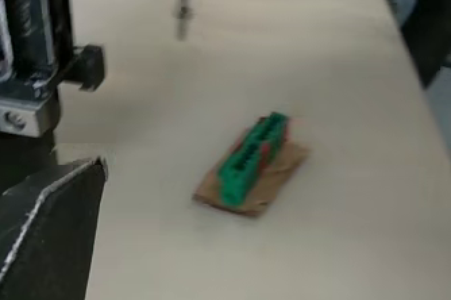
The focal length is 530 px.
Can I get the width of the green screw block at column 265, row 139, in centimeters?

1.3 centimeters

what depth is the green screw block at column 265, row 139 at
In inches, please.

8.2 inches

